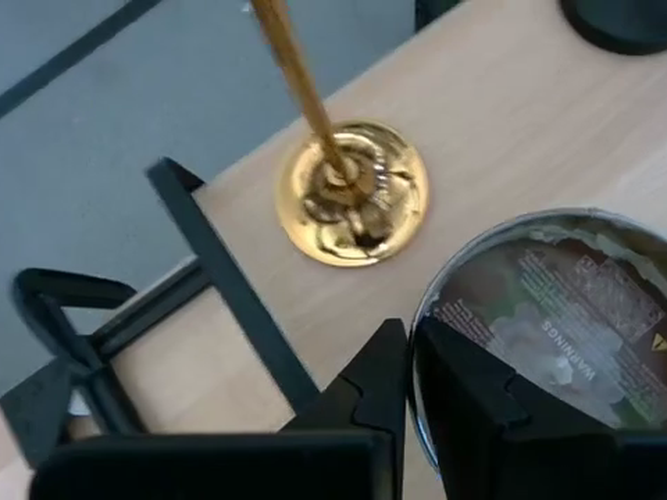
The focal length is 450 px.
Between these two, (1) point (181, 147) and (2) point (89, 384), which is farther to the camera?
(1) point (181, 147)

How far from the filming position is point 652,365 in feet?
0.383

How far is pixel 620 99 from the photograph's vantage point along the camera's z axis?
186mm

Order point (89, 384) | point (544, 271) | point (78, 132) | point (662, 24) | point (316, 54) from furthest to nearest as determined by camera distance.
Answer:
point (78, 132) → point (316, 54) → point (89, 384) → point (662, 24) → point (544, 271)

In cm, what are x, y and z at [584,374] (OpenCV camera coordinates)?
(6.8, 3.4, 11.7)

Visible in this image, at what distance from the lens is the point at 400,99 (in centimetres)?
20.3

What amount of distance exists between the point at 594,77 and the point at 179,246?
1.230m

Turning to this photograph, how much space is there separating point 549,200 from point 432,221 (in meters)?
0.050

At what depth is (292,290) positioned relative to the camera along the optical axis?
7.83 inches

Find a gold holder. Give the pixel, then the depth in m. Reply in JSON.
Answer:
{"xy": [349, 193], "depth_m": 0.187}

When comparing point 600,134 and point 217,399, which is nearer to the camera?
point 600,134

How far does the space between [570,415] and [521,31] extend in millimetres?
193

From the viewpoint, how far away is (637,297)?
121 mm

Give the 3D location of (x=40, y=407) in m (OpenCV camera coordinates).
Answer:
(-0.213, 0.116, 0.340)

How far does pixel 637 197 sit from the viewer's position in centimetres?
17.9

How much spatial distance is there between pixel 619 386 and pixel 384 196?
0.110 metres

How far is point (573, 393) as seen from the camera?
0.117 meters

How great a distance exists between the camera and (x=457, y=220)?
0.627 ft
